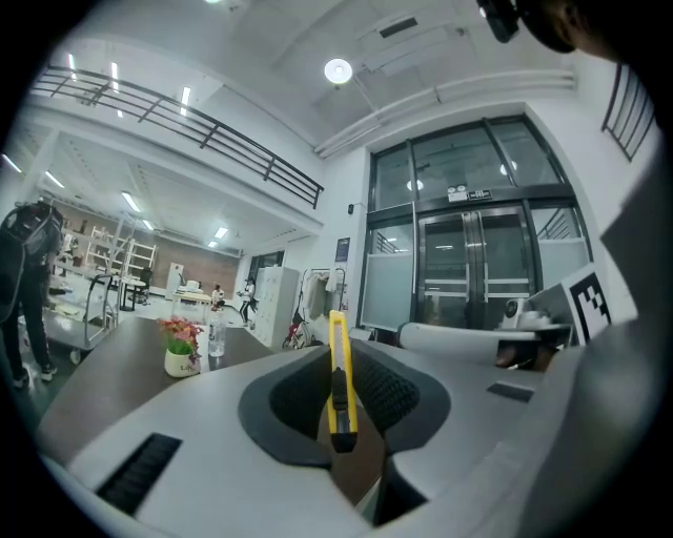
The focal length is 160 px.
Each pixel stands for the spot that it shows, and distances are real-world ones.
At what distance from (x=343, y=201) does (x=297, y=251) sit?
5.298 feet

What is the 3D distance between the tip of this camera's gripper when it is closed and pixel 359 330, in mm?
2296

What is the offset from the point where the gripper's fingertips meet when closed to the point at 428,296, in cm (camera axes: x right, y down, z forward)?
(124.3, 37.6, 189.5)

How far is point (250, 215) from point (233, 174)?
133.1 centimetres

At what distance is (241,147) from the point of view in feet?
7.087

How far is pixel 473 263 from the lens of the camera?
1.684m

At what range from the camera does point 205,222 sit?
3418 millimetres

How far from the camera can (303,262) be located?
3491mm

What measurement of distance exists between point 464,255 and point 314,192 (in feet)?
10.616

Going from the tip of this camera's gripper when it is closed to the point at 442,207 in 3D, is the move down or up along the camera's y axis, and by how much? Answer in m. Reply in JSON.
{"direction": "up", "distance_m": 0.918}

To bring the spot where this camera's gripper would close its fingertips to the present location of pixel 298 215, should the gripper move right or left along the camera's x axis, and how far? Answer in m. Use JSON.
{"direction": "left", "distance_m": 0.784}

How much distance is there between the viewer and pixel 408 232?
8.020 feet

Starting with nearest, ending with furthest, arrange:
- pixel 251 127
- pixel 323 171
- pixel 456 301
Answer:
1. pixel 456 301
2. pixel 251 127
3. pixel 323 171

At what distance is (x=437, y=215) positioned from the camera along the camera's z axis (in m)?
2.105

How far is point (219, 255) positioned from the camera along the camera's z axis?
5606 mm

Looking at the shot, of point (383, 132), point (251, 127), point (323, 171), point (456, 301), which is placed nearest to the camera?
point (456, 301)

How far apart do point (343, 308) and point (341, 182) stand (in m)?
2.668

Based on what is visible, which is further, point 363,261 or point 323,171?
point 323,171

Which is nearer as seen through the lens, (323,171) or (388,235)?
(388,235)

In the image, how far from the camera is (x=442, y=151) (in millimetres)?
2227

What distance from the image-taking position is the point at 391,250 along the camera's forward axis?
2587 millimetres

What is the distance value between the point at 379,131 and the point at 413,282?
3.239 metres

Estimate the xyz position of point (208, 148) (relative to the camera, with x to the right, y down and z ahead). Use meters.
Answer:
(-2.049, -1.863, 1.739)

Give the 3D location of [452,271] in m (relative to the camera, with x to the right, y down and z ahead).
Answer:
(1.533, 0.077, 1.857)

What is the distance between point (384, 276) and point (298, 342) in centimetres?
176.0

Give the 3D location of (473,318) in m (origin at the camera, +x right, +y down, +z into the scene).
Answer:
(1.676, 0.658, 1.557)

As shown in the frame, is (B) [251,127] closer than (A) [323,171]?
Yes
